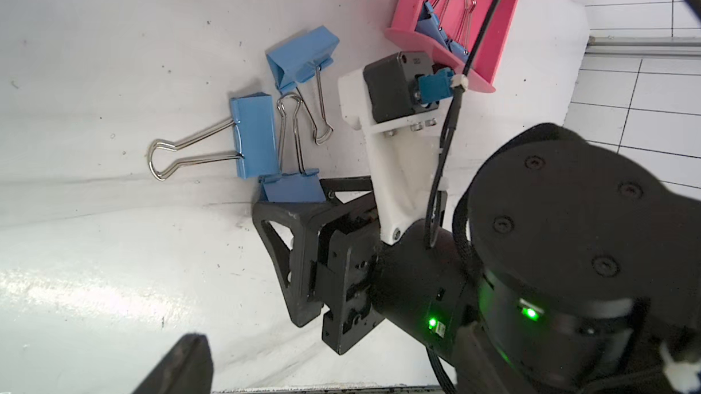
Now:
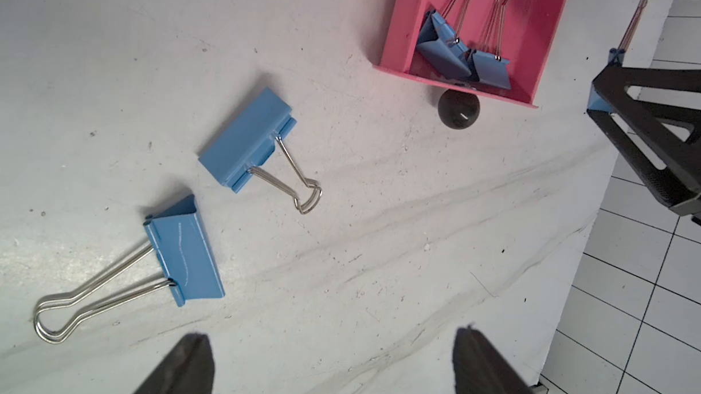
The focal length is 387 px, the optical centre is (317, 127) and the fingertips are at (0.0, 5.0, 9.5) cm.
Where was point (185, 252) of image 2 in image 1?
[255, 131]
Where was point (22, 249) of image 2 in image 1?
[151, 95]
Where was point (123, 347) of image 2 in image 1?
[198, 205]
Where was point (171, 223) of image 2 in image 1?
[251, 103]
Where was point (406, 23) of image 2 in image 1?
out of view
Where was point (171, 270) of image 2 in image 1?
[243, 146]
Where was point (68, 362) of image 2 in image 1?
[162, 203]
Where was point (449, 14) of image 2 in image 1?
[436, 8]
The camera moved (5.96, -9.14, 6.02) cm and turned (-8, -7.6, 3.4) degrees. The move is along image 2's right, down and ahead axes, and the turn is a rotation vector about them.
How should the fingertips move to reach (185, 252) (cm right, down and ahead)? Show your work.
In image 1: (255, 131)
Lens distortion: small
Without the rotation = (255, 131) rotated by (8, 7.6, -3.4) degrees = (305, 79)
Disparity in y = 79 - 252 = -173 px
Pixels from centre = 79 - 127 = -48 px
Depth = (focal length * move down - pixels from centre * move ahead) / disparity = (387 * (-9.14) - (-48) * 6.02) / (-173) = (-3537.18 - (-288.96)) / (-173) = -3248.22 / (-173) = 18.8 cm
Right of the camera ~ -6.5 cm
Down from the camera ~ 5.7 cm
Offset = (right, down, depth) - fingertips = (-6.5, 5.7, 18.8) - (0.0, 5.0, 9.5) = (-6.5, 0.7, 9.3) cm
Would the fingertips close on that exact spot? no
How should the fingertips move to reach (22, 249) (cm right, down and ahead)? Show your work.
In image 1: (151, 95)
Lens distortion: small
Without the rotation = (151, 95) rotated by (8, 7.6, -3.4) degrees = (203, 51)
Disparity in y = 51 - 249 = -198 px
Pixels from centre = 51 - 127 = -76 px
Depth = (focal length * move down - pixels from centre * move ahead) / disparity = (387 * (-9.14) - (-76) * 6.02) / (-198) = (-3537.18 - (-457.52)) / (-198) = -3079.66 / (-198) = 15.6 cm
Right of the camera ~ -12.0 cm
Down from the camera ~ 4.6 cm
Offset = (right, down, depth) - fingertips = (-12.0, 4.6, 15.6) - (0.0, 5.0, 9.5) = (-12.0, -0.4, 6.1) cm
Would the fingertips close on that exact spot? no
